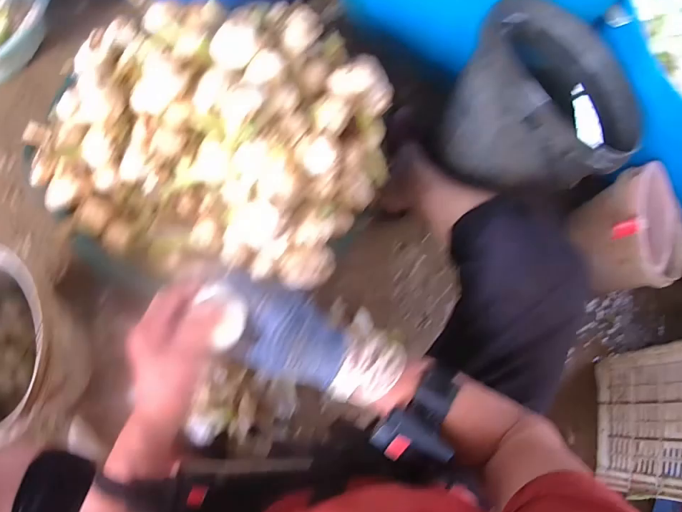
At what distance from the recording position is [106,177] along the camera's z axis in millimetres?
493

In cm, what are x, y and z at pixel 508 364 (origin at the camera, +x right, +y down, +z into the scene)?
(17.1, 10.1, 40.4)

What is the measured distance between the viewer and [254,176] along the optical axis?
1.697ft

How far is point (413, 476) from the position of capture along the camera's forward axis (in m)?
0.338

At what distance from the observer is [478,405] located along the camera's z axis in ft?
1.165

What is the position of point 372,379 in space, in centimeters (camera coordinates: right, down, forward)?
(2.9, 10.2, 35.8)

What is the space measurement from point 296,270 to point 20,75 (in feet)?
2.531

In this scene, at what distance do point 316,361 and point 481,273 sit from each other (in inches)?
8.68

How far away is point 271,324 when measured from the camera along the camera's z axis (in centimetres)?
35.0

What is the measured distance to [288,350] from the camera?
355mm

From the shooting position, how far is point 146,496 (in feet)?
0.944

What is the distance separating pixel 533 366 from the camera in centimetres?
40.8

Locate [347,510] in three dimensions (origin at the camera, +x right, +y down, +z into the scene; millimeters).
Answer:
(13, 173, 267)

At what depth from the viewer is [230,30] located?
0.468 metres

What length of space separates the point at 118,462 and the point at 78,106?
0.443 m
